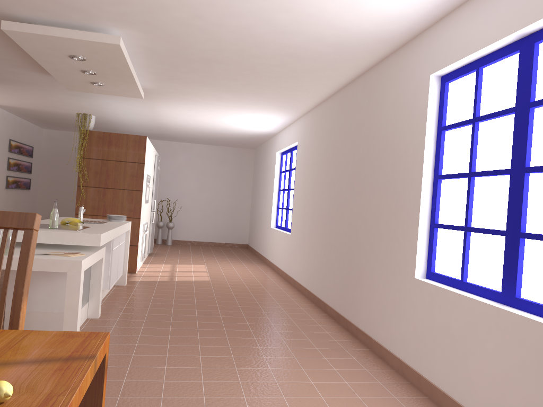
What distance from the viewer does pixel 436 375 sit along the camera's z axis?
2942 mm

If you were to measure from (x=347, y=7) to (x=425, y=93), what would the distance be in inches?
32.3

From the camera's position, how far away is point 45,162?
10979 millimetres

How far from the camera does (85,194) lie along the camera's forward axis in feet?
21.9

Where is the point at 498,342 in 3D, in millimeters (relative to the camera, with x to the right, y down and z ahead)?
(1158, 708, 2401)

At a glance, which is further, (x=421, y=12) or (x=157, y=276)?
(x=157, y=276)

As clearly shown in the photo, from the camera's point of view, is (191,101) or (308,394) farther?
(191,101)

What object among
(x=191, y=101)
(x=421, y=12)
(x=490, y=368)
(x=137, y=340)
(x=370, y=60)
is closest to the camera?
(x=490, y=368)

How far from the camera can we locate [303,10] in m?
3.23

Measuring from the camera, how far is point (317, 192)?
5908 mm

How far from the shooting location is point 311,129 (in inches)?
255

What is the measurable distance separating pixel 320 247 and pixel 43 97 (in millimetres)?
4778

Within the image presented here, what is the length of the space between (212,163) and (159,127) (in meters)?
2.48

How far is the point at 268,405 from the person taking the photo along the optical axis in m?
2.69

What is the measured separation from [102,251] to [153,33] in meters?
1.94

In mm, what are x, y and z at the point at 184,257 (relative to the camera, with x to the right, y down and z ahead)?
(-1686, 1041, 9092)

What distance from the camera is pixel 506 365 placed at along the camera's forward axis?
2.33 metres

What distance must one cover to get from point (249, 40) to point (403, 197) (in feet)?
5.92

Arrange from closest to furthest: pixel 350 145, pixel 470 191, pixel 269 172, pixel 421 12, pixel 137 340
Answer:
pixel 470 191, pixel 421 12, pixel 137 340, pixel 350 145, pixel 269 172

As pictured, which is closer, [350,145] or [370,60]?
[370,60]

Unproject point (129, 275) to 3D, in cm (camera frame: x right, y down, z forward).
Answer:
(-200, 101, 662)

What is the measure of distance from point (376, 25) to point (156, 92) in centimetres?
359

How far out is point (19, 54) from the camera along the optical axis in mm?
4877
